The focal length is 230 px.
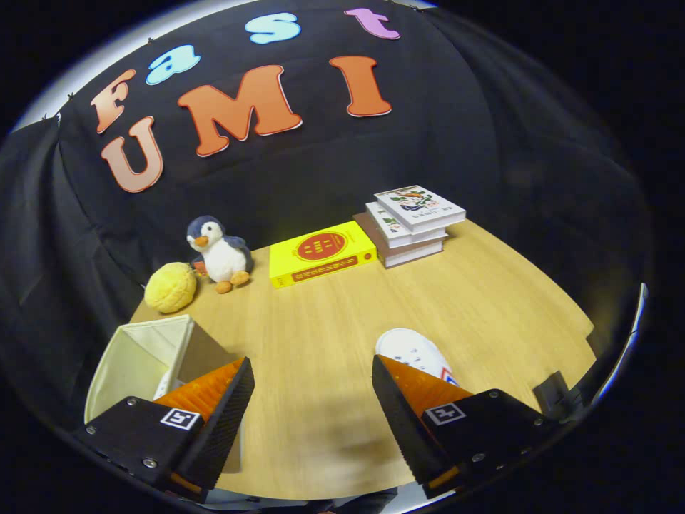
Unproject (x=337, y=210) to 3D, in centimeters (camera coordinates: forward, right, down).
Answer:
(81.9, -1.3, -19.1)

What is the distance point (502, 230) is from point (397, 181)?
0.632 meters

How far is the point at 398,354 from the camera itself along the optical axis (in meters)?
0.293

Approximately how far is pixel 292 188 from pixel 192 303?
1.725 ft

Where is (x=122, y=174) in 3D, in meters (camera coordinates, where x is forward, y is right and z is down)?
(0.551, -0.840, -0.398)

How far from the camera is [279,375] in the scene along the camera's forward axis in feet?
1.082

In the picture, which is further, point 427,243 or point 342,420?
point 427,243

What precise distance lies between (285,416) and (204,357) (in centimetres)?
15.4

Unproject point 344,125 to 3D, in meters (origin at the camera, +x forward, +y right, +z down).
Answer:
(0.655, 0.025, -0.494)

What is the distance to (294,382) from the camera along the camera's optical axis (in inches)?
12.36

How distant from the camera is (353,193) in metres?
0.794

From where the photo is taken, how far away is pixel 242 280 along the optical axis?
0.558m

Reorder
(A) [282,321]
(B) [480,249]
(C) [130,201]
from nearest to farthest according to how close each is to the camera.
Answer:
(A) [282,321] < (B) [480,249] < (C) [130,201]

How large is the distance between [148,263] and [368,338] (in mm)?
1035

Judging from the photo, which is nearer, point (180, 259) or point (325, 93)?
point (325, 93)

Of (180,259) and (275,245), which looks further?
(180,259)

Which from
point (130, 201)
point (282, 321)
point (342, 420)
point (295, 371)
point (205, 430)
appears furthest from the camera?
point (130, 201)

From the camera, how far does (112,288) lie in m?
0.668

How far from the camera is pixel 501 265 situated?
0.454m

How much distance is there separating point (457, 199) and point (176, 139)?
1.076m

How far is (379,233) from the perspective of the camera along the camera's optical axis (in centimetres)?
60.6

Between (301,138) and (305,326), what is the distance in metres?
0.638

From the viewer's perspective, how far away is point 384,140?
0.703 metres
